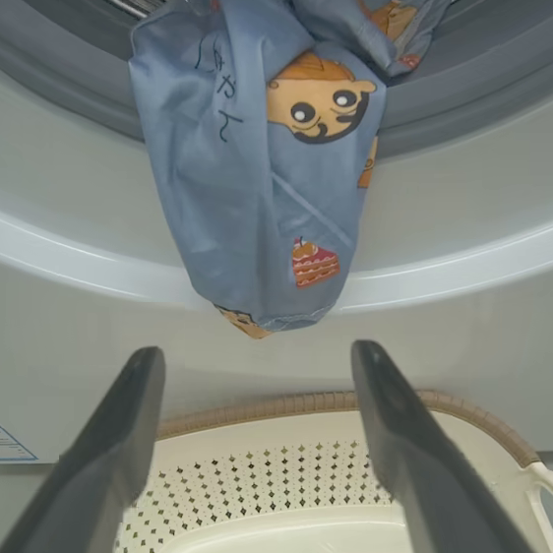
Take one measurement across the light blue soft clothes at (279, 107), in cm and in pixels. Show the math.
Physical span ~ 10.0 cm
Edge pixels: (132, 47), (376, 147)
Span in the image = sqrt((376 - 132)**2 + (147 - 47)**2) = 264 px
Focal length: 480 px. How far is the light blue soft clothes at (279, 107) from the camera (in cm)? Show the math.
Distance = focal length * physical span / span in the image = 480 * 10.0 / 264 = 18.2 cm
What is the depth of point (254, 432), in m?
0.299
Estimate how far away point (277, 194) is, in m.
0.186
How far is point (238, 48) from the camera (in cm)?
17.3
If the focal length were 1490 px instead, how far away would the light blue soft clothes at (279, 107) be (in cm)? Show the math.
Distance = focal length * physical span / span in the image = 1490 * 10.0 / 264 = 56.4 cm
